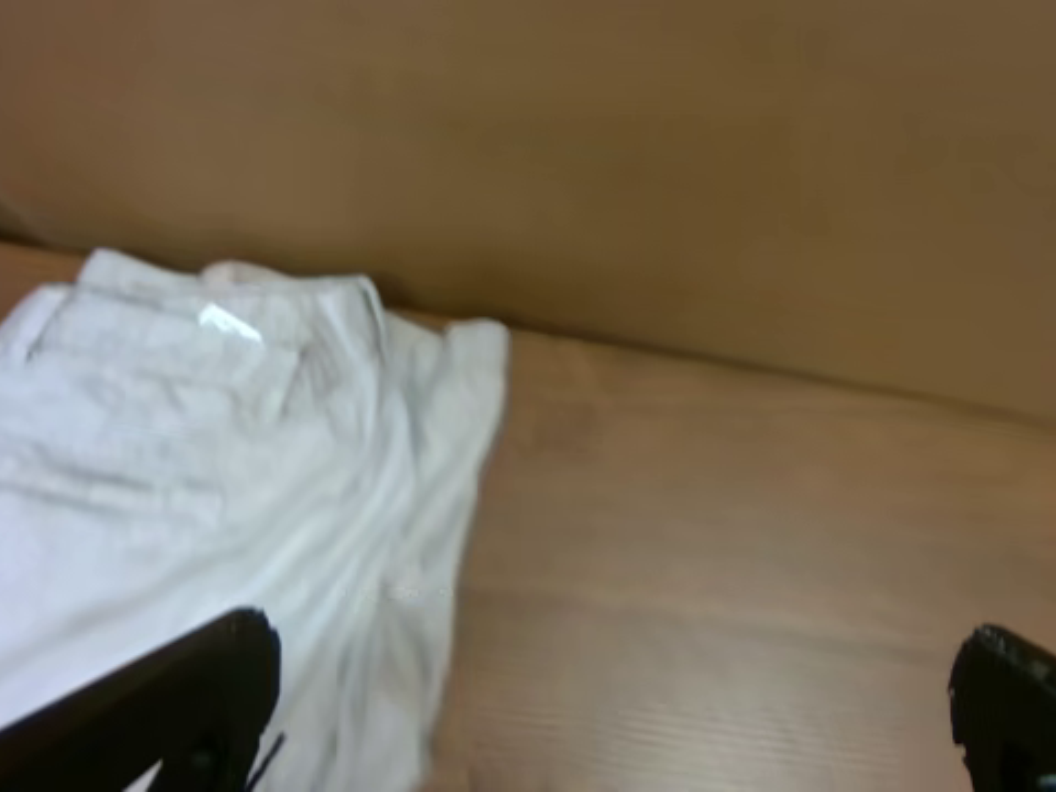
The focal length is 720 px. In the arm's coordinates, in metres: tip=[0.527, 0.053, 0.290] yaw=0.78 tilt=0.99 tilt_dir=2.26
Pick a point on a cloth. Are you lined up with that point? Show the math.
Cloth: at (205, 438)
Spot straight below the gripper: (542, 768)
Error right in the image ≈ -0.189 m
Error up in the image ≈ 0.152 m
Image right, in the arm's axes = (cos(yaw), sin(yaw)) = (cos(0.78), sin(0.78)) = (0.711, 0.703)
Image up, in the arm's axes = (-sin(yaw), cos(yaw)) = (-0.703, 0.711)
Move = error right × image right + error up × image up = -0.189 × (0.711, 0.703) + 0.152 × (-0.703, 0.711) = (-0.241, -0.025) m
New position = tip + move = (0.527, 0.053) + (-0.241, -0.025) = (0.286, 0.028) m
Distance to move = √((-0.241)² + (-0.025)²) = 0.242 m
Lined up (within 0.02 m)? 0.242 ≥ 0.02, so no
